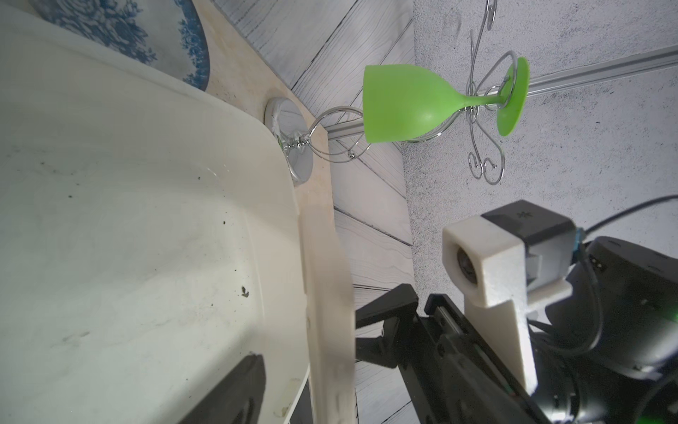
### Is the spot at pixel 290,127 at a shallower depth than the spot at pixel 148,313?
No.

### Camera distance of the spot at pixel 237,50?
Approximately 329 mm.

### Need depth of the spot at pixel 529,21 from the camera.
Approximately 423 mm.

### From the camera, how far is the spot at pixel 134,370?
Approximately 177 mm.

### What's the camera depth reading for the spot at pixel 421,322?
Approximately 172 mm.

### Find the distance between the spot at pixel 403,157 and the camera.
Approximately 681 mm.

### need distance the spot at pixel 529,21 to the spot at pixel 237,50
Approximately 498 mm.

